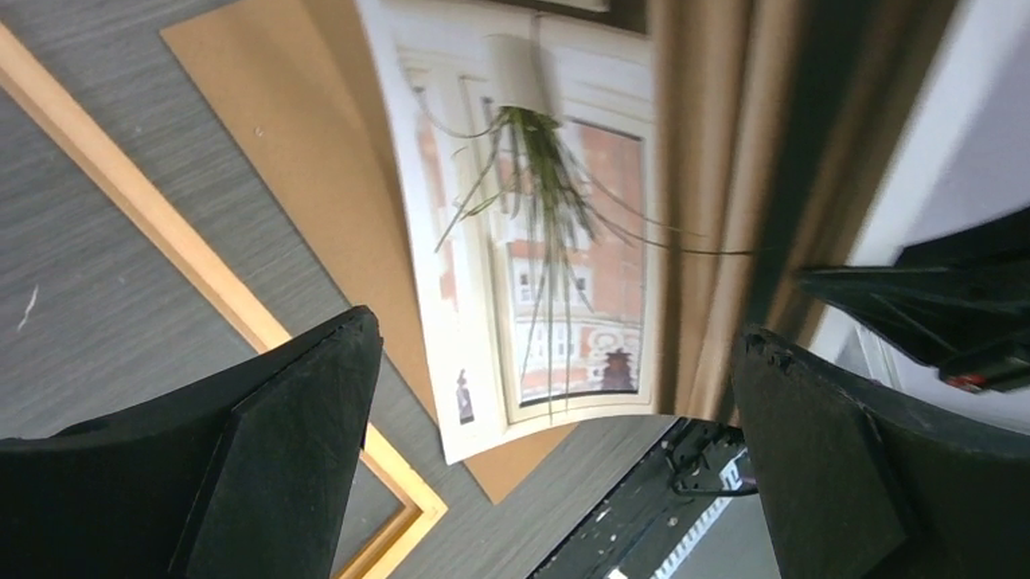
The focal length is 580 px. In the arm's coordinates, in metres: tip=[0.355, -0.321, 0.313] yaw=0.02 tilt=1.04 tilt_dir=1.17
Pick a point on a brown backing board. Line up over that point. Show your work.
Brown backing board: at (274, 58)
Spot straight below the gripper: (313, 295)
Offset right in the picture ≈ -0.027 m
Offset up in the picture ≈ 0.155 m
Picture right, in the arm's axes = (cos(yaw), sin(yaw)) = (cos(0.02), sin(0.02)) = (1.000, 0.020)
Picture up, in the arm's axes = (-sin(yaw), cos(yaw)) = (-0.020, 1.000)
Move = offset right · picture right + offset up · picture up = -0.027 · (1.000, 0.020) + 0.155 · (-0.020, 1.000) = (-0.030, 0.154) m
New position = tip + move = (0.355, -0.321) + (-0.030, 0.154) = (0.325, -0.167) m
Length of the move = √((-0.030)² + 0.154²) = 0.157 m
Lined up before the move (within 0.02 m)? 0.157 ≥ 0.02, so no
